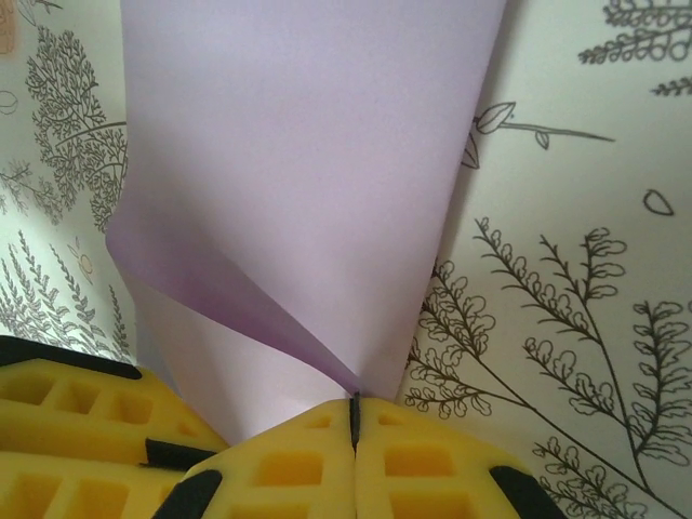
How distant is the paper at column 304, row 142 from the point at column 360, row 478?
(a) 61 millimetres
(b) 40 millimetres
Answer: a
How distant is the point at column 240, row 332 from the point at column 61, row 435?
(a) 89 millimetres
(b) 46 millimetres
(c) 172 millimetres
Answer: b
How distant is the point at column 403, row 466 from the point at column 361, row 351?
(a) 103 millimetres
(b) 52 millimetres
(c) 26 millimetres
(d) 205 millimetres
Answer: c
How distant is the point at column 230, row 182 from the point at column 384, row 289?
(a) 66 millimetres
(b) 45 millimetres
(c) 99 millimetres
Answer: b
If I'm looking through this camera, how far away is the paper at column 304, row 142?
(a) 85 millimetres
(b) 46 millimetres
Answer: a
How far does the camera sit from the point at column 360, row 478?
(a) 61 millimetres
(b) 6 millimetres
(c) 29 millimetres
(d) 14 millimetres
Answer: a
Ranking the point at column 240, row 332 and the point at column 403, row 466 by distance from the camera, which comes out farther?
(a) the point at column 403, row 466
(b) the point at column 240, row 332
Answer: b
